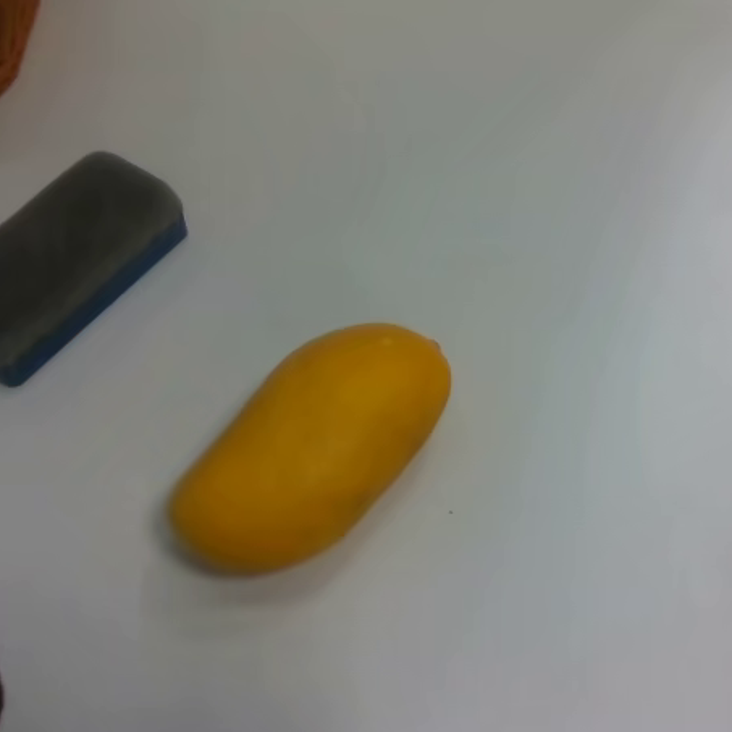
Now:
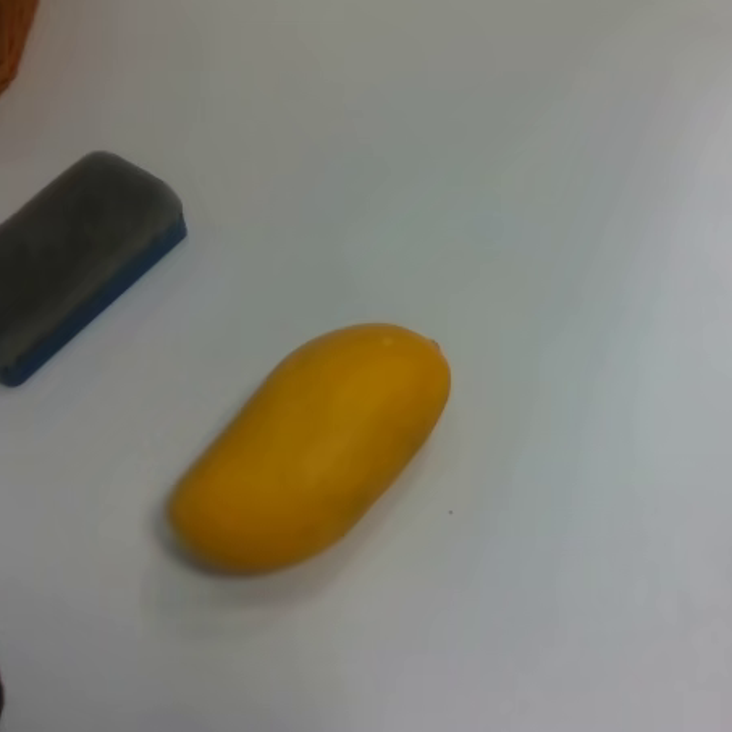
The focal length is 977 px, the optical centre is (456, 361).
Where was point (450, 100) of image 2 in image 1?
out of view
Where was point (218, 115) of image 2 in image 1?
out of view
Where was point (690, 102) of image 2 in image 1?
out of view
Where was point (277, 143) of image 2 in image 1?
out of view
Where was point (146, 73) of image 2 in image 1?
out of view
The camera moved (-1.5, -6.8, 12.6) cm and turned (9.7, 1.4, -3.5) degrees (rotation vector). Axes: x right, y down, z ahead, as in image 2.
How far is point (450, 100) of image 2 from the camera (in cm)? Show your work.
Match in image 1: out of view, so can't triangulate
Depth ≈ 38.7 cm
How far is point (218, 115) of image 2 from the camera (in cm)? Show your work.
Match in image 1: out of view, so can't triangulate
Depth ≈ 36.6 cm
